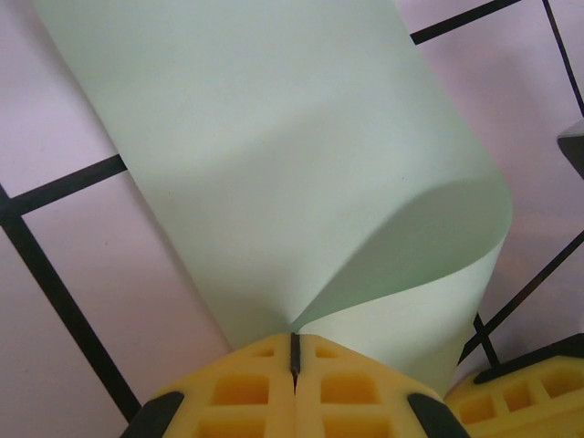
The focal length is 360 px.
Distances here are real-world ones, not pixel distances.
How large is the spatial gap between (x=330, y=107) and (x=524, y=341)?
4.42 inches

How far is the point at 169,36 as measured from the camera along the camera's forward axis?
0.087 m

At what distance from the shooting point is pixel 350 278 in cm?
10.0

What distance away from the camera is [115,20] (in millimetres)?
82

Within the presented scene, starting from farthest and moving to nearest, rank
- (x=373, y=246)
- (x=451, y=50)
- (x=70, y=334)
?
(x=451, y=50)
(x=373, y=246)
(x=70, y=334)

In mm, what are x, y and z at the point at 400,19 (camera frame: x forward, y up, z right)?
(116, 65, 36)

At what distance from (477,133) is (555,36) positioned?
6.6 cm

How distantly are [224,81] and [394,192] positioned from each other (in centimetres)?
5.8

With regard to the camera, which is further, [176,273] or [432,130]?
[432,130]

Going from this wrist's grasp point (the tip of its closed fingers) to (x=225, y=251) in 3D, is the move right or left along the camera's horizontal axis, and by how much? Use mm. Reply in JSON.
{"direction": "left", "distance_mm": 17}

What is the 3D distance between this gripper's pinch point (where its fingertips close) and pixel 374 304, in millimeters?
24

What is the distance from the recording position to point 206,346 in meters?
0.088

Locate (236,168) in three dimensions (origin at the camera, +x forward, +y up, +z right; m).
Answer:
(0.092, 0.013, -0.014)

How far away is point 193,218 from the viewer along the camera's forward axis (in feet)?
0.287

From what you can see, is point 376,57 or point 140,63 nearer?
point 140,63

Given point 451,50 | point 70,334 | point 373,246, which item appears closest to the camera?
point 70,334

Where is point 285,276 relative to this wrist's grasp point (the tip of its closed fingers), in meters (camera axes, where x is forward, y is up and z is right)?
(0.001, 0.020, -0.003)

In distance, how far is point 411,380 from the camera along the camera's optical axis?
0.222ft

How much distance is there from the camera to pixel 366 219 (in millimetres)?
105

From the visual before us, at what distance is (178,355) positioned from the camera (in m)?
0.085

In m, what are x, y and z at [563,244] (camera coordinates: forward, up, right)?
(0.145, -0.009, 0.111)

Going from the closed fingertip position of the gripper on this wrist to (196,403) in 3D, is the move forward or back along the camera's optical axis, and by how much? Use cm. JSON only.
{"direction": "back", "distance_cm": 3.3}

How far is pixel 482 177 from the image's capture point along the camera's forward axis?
0.405ft

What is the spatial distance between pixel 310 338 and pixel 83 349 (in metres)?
0.050

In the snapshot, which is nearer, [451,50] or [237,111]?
[237,111]

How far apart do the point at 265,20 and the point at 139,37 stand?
0.033 meters

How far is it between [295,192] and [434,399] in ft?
0.189
